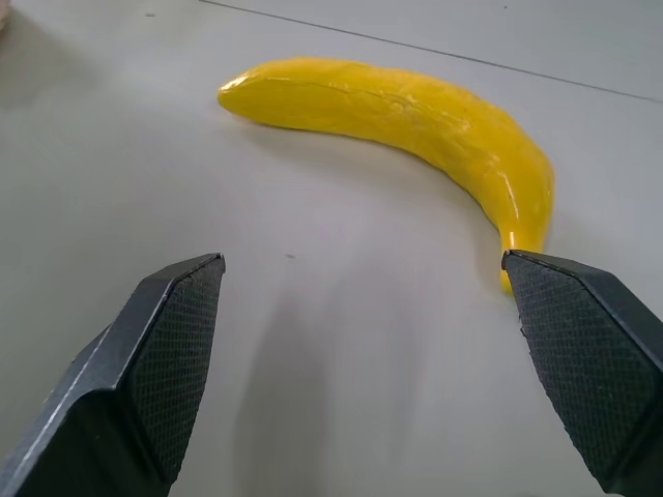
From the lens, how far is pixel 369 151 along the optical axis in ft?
0.589

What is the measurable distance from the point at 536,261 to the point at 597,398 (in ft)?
0.097

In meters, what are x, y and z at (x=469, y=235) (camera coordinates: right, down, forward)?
(0.052, -0.004, 0.152)

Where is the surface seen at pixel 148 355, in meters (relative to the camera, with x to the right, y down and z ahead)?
(-0.027, 0.016, 0.061)

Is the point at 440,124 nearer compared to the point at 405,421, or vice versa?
the point at 405,421

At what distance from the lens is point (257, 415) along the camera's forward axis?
10.4 cm

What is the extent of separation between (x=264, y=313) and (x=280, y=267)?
18 millimetres

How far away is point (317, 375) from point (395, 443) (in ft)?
0.087

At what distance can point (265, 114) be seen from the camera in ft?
0.585

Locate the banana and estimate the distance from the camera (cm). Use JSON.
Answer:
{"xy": [414, 119], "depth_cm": 16.1}

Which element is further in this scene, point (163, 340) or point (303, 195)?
point (303, 195)

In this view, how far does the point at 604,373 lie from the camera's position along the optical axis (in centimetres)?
6.6

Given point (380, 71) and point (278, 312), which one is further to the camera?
point (380, 71)

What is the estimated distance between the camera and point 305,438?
10.3 cm

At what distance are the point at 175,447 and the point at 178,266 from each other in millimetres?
34

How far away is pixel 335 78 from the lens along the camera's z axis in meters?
0.166

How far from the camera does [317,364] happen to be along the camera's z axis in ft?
0.380

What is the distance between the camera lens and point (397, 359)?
0.393ft
